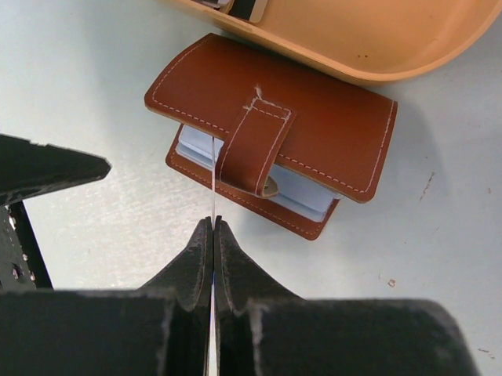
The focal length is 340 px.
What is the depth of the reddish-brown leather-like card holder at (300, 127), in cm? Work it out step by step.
True span: about 10.2 cm
Edges: (148, 91), (378, 180)
Span in the image = sqrt((378 - 148)^2 + (180 - 91)^2) = 247 px
Distance from the camera = focal length * true span / span in the image = 340 * 10.2 / 247 = 14.0 cm
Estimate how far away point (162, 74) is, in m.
0.152
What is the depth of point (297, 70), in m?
0.162
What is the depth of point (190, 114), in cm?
14.3
